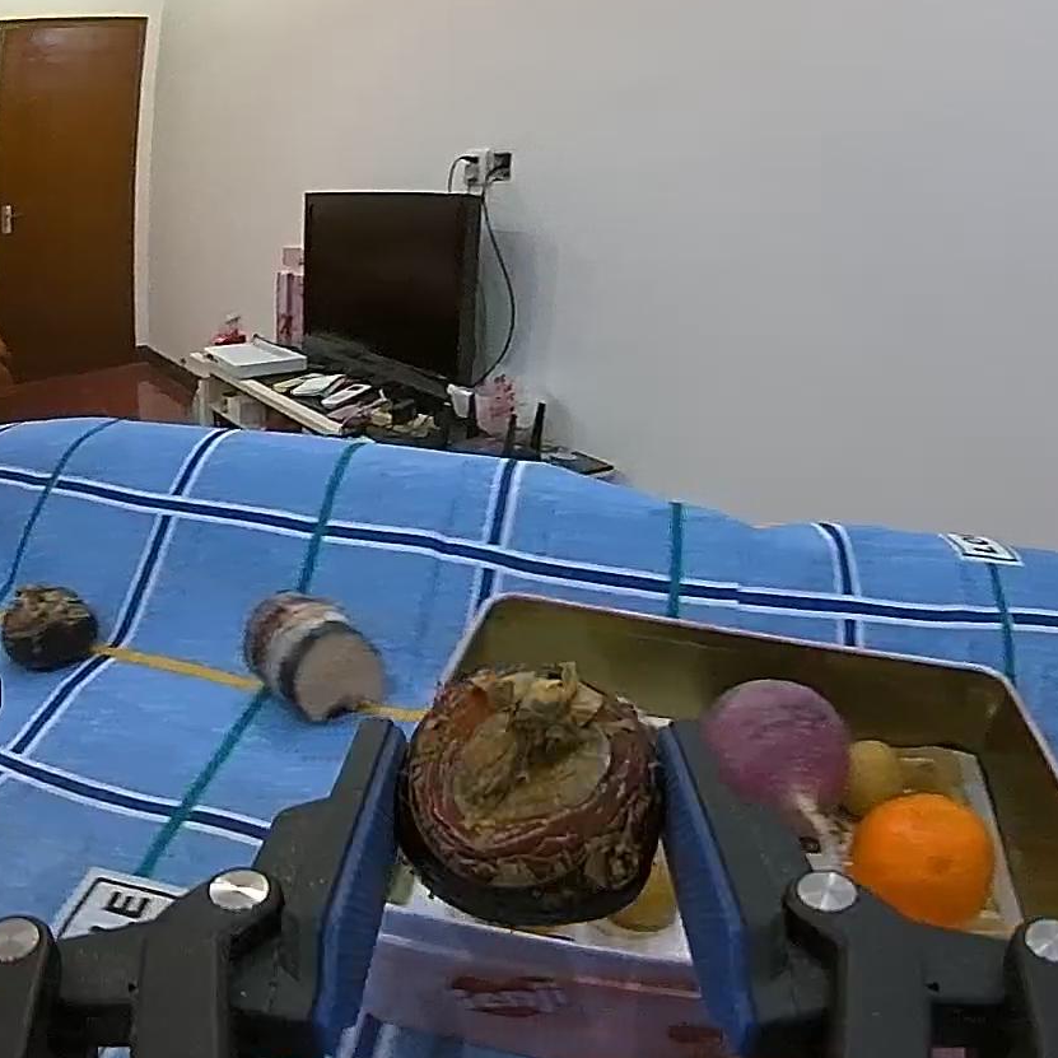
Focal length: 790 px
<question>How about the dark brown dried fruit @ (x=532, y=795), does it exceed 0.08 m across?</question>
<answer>no</answer>
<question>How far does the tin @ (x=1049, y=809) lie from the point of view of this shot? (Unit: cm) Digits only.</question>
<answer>19.9</answer>
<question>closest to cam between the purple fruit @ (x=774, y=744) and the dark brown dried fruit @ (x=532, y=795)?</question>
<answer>dark brown dried fruit</answer>
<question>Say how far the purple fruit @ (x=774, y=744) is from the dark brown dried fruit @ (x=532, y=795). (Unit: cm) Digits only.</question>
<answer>13.9</answer>
